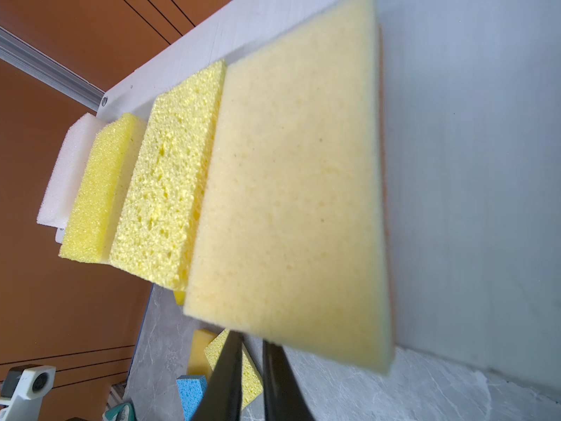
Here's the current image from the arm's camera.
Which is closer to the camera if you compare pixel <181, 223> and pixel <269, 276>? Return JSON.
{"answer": "pixel <269, 276>"}

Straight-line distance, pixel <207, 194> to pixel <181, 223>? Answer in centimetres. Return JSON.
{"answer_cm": 3.3}

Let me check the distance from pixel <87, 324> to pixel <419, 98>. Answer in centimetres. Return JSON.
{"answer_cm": 84.2}

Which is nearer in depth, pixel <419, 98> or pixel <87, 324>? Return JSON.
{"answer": "pixel <419, 98>"}

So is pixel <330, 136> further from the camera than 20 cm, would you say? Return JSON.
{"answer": false}

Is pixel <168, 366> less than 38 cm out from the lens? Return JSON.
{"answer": false}

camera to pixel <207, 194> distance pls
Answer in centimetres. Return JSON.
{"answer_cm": 9.3}

